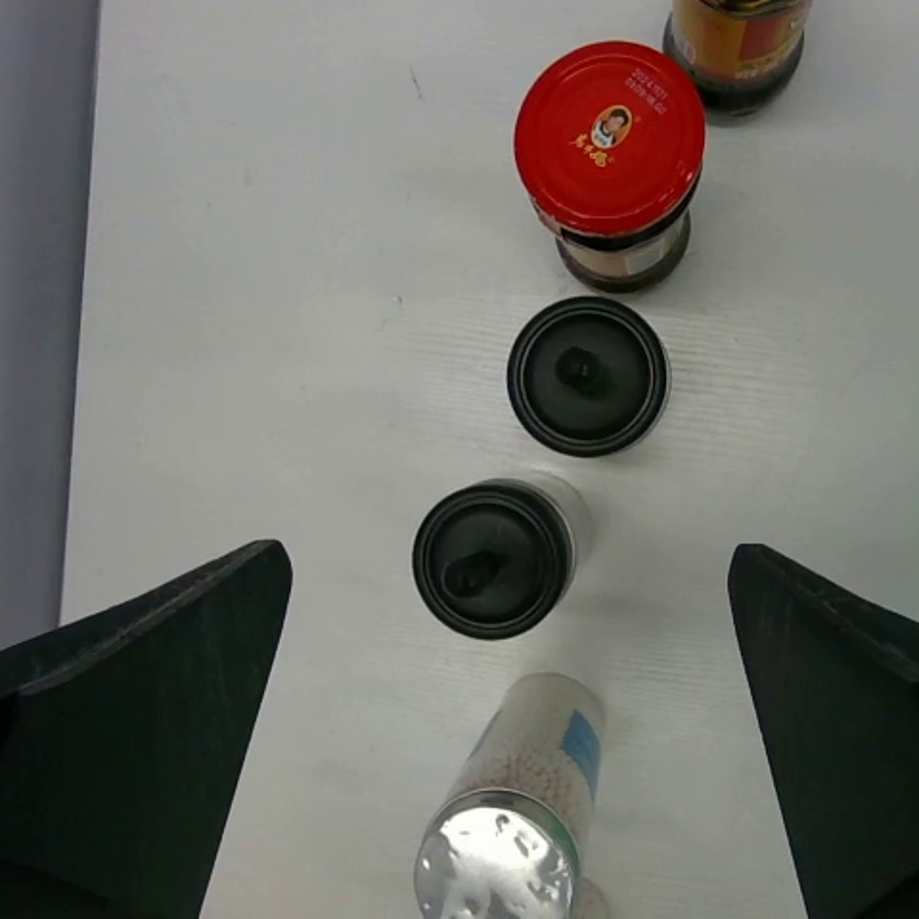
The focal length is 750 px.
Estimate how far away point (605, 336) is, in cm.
28.2
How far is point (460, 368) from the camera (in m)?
0.401
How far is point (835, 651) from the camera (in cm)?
9.7
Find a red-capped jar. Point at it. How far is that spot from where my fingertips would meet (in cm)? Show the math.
Where the fingertips would meet: pixel (509, 557), depth ~ 14.9 cm
Red-capped jar: pixel (609, 134), depth ~ 25.3 cm
Forward = object depth - fingertip depth = 25.3 - 14.9 = 10.4 cm
Right of the fingertips ~ 3.0 cm
Down from the fingertips ~ -13.1 cm
Total distance = sqrt(forward**2 + right**2 + down**2) = sqrt(10.4**2 + 3.0**2 + (-13.1)**2) = 17.0 cm
